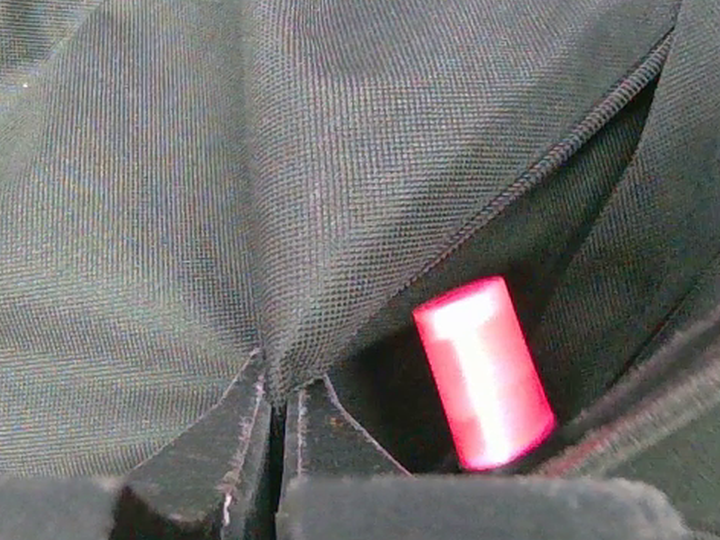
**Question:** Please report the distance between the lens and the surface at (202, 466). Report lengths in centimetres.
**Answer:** 8.1

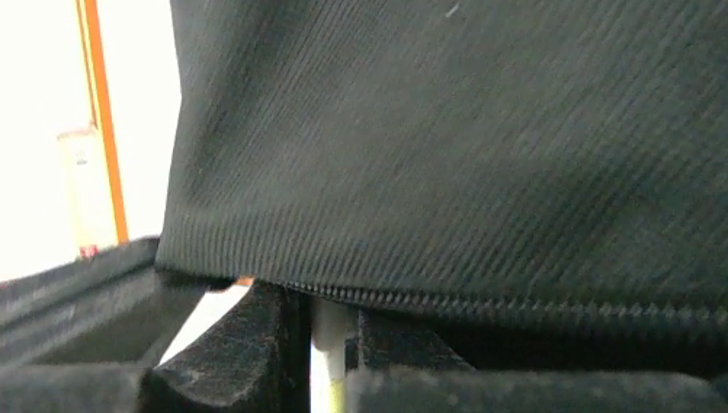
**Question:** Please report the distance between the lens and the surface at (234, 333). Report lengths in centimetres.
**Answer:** 8.9

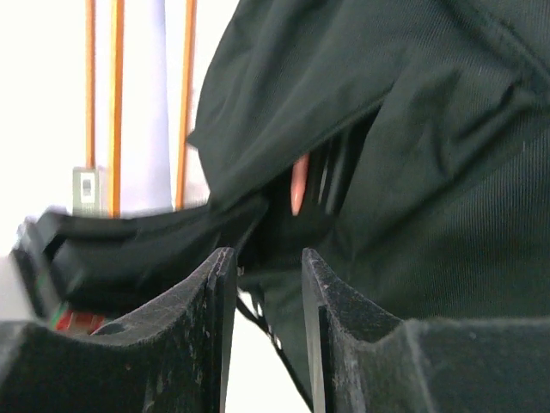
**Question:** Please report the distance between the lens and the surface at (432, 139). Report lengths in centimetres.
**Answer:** 15.8

